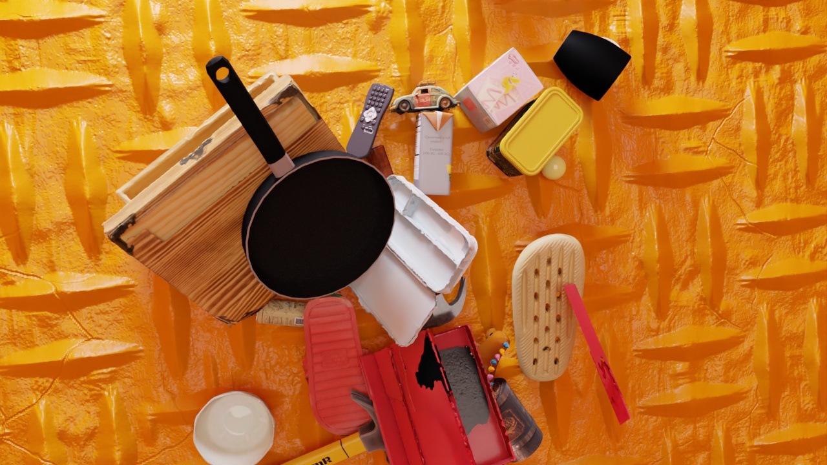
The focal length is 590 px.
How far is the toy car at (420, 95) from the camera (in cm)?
92.2
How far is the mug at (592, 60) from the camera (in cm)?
95.2
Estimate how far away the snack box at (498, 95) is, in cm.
91.6
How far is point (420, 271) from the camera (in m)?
0.836
